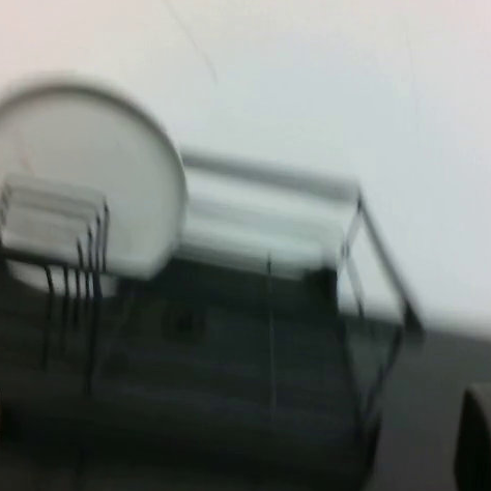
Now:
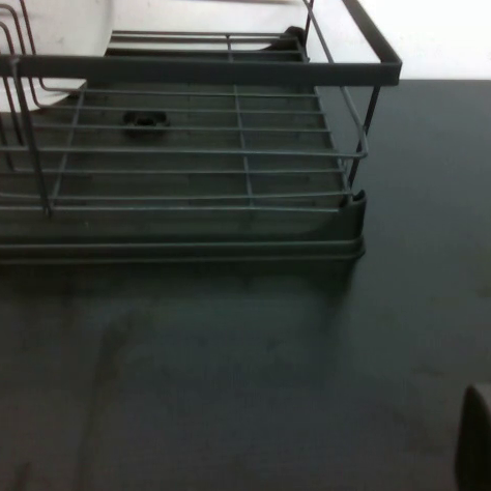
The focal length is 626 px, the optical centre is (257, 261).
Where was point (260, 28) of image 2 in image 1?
[298, 262]
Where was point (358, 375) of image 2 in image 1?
out of view
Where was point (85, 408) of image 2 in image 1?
out of view
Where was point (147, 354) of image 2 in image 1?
out of view
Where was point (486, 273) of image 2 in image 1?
out of view
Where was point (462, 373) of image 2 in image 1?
out of view
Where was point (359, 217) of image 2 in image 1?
[372, 450]
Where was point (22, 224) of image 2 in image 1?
[61, 396]
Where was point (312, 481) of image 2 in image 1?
out of view
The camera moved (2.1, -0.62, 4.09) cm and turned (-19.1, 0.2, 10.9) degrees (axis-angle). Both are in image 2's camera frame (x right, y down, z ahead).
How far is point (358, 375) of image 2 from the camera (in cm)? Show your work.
In image 1: out of view, so can't triangulate
Depth by eye ≈ 35.1 cm
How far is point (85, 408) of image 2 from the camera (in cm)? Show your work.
In image 1: out of view, so can't triangulate
Depth by eye ≈ 32.1 cm
